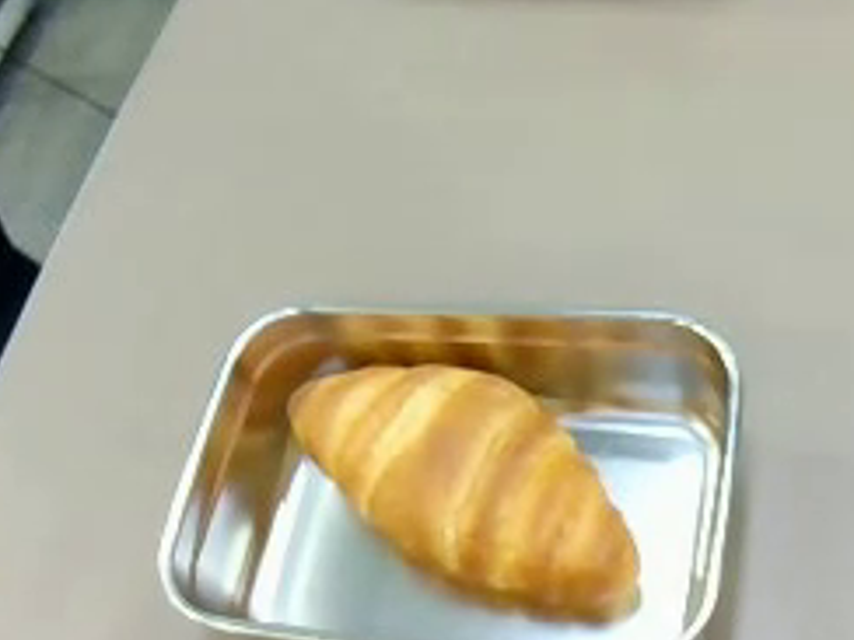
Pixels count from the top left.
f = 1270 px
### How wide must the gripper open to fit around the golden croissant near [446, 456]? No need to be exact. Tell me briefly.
0.07 m or so.

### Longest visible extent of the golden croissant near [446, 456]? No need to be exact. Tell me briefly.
I'd say 0.12 m.

